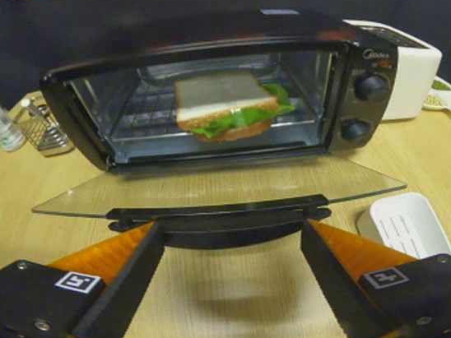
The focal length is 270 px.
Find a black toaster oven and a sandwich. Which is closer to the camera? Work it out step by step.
Black toaster oven: pixel (254, 85), depth ≈ 33.3 cm
Sandwich: pixel (229, 106), depth ≈ 29.8 cm
Comparison: 29.8 < 33.3
Closer: sandwich
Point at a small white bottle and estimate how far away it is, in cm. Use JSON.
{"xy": [6, 131], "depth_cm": 45.1}
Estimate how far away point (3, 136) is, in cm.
44.7
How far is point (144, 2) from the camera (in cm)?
54.9
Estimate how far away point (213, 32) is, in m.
0.27
